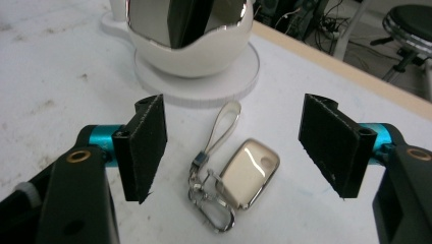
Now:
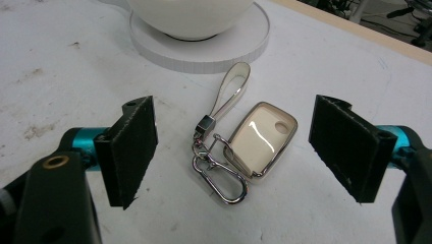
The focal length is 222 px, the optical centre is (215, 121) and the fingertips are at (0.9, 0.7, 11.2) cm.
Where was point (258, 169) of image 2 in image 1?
[244, 201]
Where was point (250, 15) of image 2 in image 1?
[243, 56]
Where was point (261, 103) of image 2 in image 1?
[249, 139]
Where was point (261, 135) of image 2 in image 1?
[248, 170]
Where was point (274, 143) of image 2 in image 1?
[259, 178]
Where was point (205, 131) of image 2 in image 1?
[200, 166]
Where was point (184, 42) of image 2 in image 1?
[184, 79]
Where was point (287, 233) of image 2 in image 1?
out of view
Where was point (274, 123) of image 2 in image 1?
[260, 158]
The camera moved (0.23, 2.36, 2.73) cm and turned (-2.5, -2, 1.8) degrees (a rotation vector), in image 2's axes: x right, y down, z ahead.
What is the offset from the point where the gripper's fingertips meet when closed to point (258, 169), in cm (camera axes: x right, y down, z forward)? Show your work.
Same point in image 1: (244, 201)
Lens distortion: small
With the camera's turn undone = (244, 201) rotated by (2.5, 2, -1.8) degrees = (254, 190)
Disparity in y = 190 − 169 = 21 px
Pixels from centre = 190 − 121 = 69 px
Depth = (focal length × move down − pixels from centre × move ahead) / disparity = (222 × 2.36 − 69 × 2.73) / 21 = (523.92 − 188.37) / 21 = 335.55 / 21 = 16.0 cm
Right of the camera = (x − centre x) × depth / focal length = (258 − 215) × 16.0 / 222 = 3.1 cm
Down from the camera = (y − centre y) × depth / focal length = (169 − 121) × 16.0 / 222 = 3.5 cm
Offset = (right, down, depth) − fingertips = (3.1, 3.5, 16.0) − (0.9, 0.7, 11.2) = (2.2, 2.8, 4.8) cm
If I closed now, would that point be between the fingertips? no
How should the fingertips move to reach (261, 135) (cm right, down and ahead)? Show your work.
Same point in image 1: (248, 170)
Lens distortion: small
With the camera's turn undone = (248, 170) rotated by (2.5, 2, -1.8) degrees = (257, 159)
Disparity in y = 159 − 135 = 24 px
Pixels from centre = 159 − 121 = 38 px
Depth = (focal length × move down − pixels from centre × move ahead) / disparity = (222 × 2.36 − 38 × 2.73) / 24 = (523.92 − 103.74) / 24 = 420.18 / 24 = 17.5 cm
Right of the camera = (x − centre x) × depth / focal length = (261 − 215) × 17.5 / 222 = 3.6 cm
Down from the camera = (y − centre y) × depth / focal length = (135 − 121) × 17.5 / 222 = 1.1 cm
Offset = (right, down, depth) − fingertips = (3.6, 1.1, 17.5) − (0.9, 0.7, 11.2) = (2.7, 0.4, 6.3) cm
If I closed now, would that point be between the fingertips? no
